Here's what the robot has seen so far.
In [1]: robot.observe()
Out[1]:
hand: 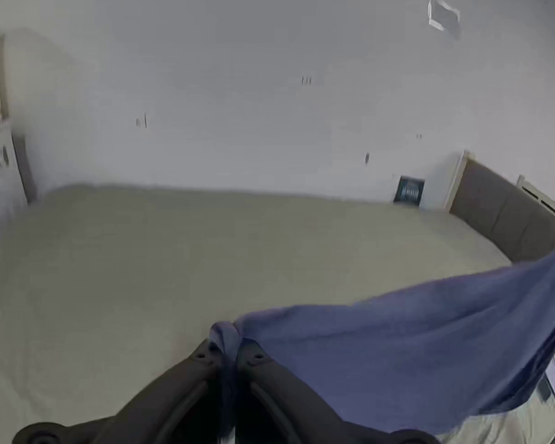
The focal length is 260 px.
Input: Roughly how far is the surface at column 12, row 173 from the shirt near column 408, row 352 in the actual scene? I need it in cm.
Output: around 145.2 cm
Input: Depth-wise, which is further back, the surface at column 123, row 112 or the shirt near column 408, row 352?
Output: the surface at column 123, row 112
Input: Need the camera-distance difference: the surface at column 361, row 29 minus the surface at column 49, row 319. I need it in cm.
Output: around 49.1 cm
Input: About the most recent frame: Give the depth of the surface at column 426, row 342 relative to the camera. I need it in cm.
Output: around 45.9 cm
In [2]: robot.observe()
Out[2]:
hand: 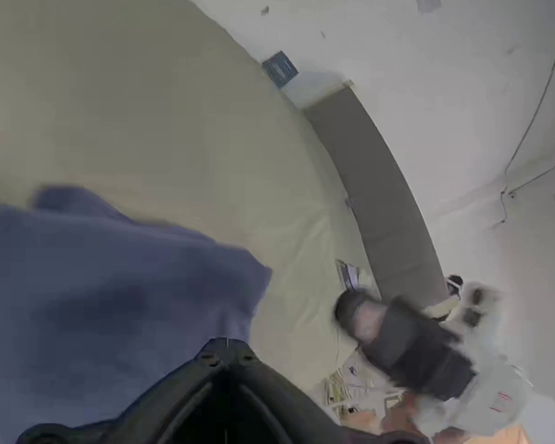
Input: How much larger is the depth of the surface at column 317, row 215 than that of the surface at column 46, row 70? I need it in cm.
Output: around 54.2 cm
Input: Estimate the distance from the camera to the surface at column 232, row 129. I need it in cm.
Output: around 43.2 cm
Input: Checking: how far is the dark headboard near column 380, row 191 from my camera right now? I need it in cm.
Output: around 107.2 cm
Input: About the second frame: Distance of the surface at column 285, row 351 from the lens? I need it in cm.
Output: around 32.6 cm
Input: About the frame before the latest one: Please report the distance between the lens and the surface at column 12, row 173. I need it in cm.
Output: around 66.9 cm
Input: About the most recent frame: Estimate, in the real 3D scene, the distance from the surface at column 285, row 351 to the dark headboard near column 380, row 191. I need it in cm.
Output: around 91.5 cm
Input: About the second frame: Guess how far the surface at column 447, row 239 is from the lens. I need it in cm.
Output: around 410.1 cm
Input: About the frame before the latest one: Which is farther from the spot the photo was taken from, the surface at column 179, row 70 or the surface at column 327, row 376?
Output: the surface at column 179, row 70
